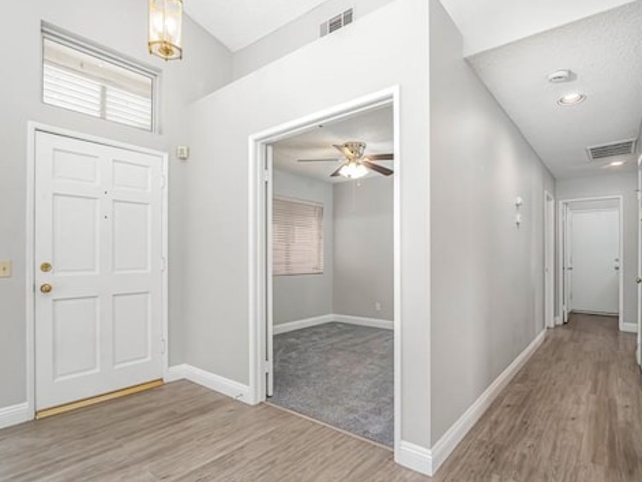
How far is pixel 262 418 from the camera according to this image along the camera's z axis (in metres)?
2.75

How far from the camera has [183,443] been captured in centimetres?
241

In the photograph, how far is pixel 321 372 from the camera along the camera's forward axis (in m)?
3.80

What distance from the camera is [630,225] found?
5.59 meters

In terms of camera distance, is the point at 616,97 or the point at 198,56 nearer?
the point at 616,97

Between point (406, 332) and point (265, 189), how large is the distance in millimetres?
1684

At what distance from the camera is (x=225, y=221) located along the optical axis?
3.32 m

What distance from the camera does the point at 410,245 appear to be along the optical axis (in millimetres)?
2123

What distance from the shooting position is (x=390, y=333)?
18.3 feet

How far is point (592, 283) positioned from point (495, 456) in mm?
6686

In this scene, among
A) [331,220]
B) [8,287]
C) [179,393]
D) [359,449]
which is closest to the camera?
[359,449]

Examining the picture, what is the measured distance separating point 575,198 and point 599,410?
14.5 feet

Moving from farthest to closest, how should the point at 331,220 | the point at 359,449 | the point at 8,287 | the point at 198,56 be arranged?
1. the point at 331,220
2. the point at 198,56
3. the point at 8,287
4. the point at 359,449

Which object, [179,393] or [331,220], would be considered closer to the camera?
[179,393]

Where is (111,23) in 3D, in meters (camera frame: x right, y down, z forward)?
(-1.82, -1.88, 3.34)

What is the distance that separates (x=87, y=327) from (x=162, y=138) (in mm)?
1792

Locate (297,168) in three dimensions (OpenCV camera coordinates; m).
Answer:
(-0.35, -1.11, 5.81)

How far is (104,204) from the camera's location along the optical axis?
318 centimetres

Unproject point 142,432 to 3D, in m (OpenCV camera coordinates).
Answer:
(-1.23, 1.32, 2.57)

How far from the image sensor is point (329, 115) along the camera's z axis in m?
2.55

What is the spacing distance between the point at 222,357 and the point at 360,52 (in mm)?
2656

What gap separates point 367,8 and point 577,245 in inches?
267

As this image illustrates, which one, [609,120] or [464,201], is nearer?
[464,201]
